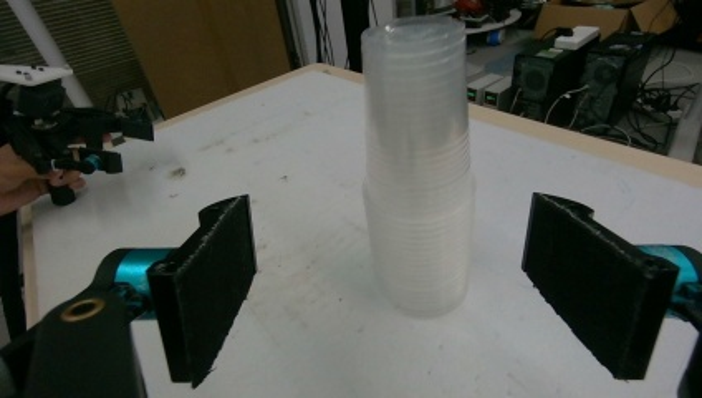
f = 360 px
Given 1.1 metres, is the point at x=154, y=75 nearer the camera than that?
no
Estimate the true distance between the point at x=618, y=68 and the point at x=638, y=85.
0.26 metres
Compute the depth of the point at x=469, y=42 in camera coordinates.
2.84 metres
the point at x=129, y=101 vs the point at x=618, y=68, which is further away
the point at x=129, y=101
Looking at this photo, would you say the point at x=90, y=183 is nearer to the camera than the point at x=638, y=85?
yes
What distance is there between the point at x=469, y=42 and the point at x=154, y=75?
2.28 metres
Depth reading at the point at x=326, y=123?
0.53 metres
